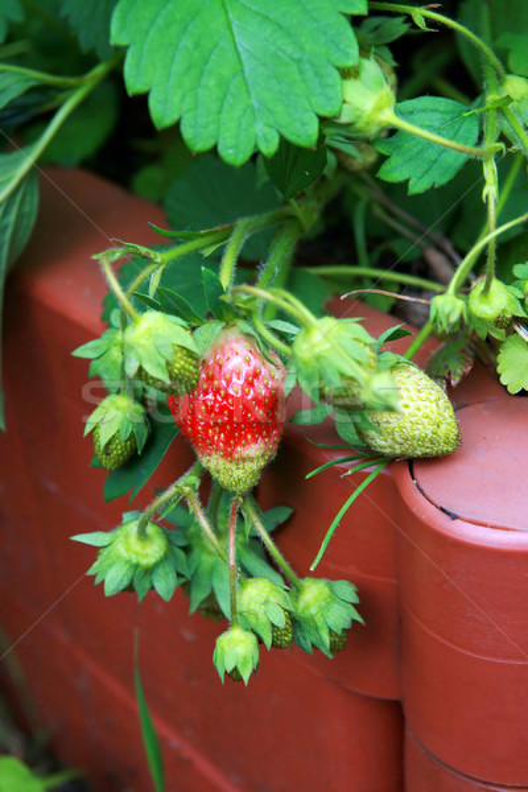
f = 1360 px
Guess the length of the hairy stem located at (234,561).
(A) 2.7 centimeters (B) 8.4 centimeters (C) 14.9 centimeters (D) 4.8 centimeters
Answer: (A) 2.7 centimeters
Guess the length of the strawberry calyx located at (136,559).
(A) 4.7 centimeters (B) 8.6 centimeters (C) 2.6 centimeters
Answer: (C) 2.6 centimeters
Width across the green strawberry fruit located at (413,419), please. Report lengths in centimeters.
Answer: 2.1 centimeters.
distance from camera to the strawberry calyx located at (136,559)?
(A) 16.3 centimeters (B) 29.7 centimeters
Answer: (B) 29.7 centimeters
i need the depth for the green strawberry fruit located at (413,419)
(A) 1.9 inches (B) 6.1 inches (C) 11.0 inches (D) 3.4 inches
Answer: (C) 11.0 inches
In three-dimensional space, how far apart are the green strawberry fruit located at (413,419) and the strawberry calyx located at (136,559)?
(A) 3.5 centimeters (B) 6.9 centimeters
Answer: (B) 6.9 centimeters
